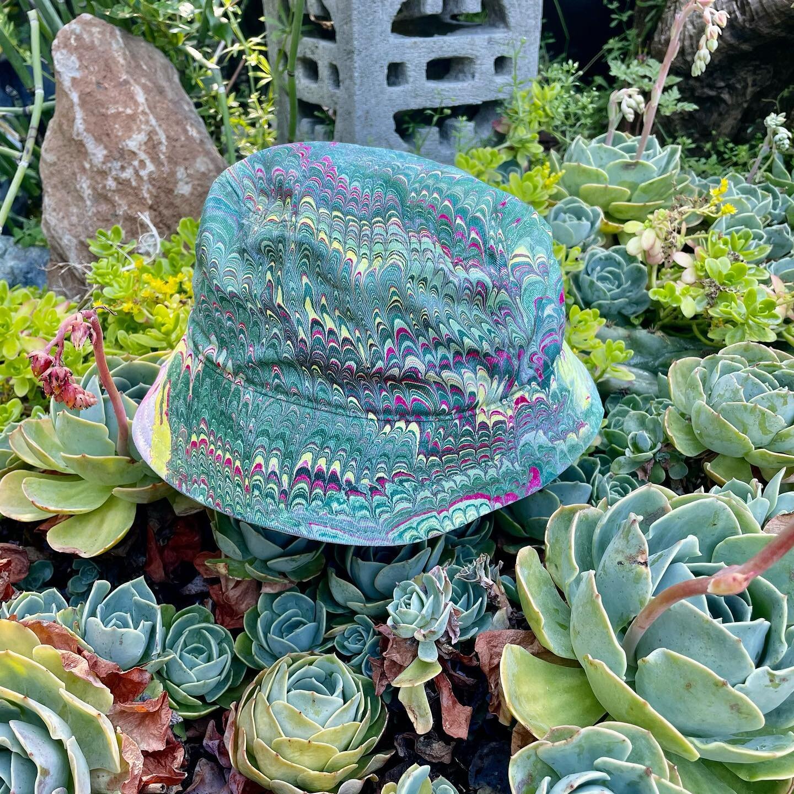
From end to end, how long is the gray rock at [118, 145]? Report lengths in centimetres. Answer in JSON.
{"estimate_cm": 26.7}
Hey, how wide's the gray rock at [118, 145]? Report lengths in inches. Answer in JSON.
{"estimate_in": 7.2}
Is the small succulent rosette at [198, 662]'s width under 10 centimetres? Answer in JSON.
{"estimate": true}
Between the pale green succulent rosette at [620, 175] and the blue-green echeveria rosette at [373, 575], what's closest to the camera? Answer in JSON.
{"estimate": "blue-green echeveria rosette"}
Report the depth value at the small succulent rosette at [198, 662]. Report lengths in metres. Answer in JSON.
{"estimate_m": 0.702}
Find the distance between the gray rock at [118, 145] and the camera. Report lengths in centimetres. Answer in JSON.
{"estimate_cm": 109.6}
